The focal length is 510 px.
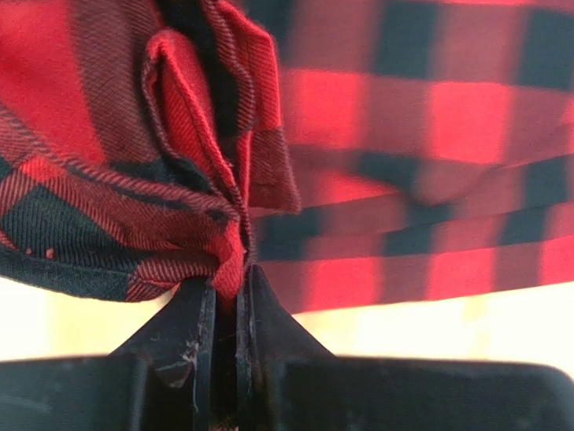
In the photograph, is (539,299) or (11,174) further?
(539,299)

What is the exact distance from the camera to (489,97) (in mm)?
263

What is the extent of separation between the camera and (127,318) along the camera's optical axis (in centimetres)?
25.0

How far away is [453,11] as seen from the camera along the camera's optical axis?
250mm

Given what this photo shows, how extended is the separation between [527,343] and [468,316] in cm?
5.4

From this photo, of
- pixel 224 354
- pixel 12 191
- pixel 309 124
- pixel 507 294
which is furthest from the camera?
pixel 507 294

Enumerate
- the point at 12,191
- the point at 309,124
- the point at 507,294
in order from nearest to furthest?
the point at 12,191
the point at 309,124
the point at 507,294

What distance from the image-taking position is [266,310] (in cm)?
10.5

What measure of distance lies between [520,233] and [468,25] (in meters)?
0.128

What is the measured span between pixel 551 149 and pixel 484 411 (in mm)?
299

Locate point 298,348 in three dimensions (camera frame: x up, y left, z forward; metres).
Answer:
(-0.022, -0.002, 0.086)

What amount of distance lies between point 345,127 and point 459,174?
0.223ft

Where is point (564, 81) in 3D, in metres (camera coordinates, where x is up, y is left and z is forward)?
(0.069, -0.141, 0.277)

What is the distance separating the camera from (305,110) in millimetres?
241

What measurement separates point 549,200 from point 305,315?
0.511 ft

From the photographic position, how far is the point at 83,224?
5.45 inches

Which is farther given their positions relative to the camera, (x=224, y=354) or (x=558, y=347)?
(x=558, y=347)

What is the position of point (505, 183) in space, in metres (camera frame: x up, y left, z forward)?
(0.018, -0.119, 0.294)

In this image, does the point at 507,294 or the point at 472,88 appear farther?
the point at 507,294

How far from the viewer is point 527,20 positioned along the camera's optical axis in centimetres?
26.3

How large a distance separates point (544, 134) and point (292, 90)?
0.141m

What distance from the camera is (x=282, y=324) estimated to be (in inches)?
3.88

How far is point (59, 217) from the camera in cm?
13.7
